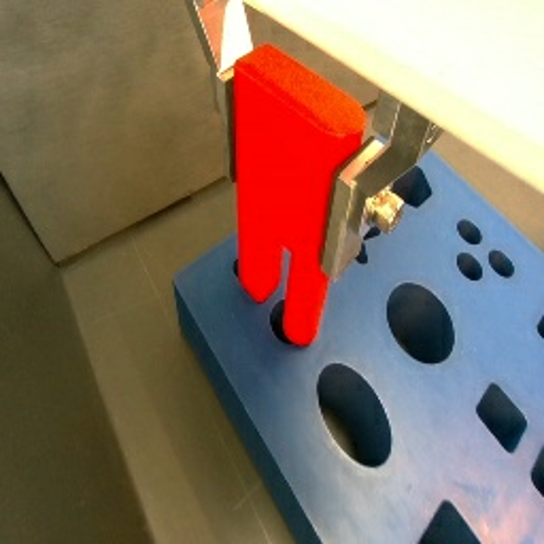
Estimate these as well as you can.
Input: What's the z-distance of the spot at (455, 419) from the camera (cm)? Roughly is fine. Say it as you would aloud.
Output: eighteen centimetres
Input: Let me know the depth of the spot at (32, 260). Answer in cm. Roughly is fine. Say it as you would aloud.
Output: twenty-one centimetres
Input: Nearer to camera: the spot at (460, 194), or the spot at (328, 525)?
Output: the spot at (328, 525)
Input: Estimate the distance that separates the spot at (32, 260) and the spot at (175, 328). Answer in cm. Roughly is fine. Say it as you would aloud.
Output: ten centimetres
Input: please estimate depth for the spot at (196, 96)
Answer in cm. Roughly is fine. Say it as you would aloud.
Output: twenty-eight centimetres
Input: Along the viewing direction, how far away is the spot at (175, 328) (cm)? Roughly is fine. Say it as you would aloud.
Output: twenty-four centimetres
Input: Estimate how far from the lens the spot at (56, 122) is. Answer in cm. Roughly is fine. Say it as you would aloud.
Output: twenty-three centimetres
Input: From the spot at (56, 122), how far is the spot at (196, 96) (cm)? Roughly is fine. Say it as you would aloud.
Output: eleven centimetres
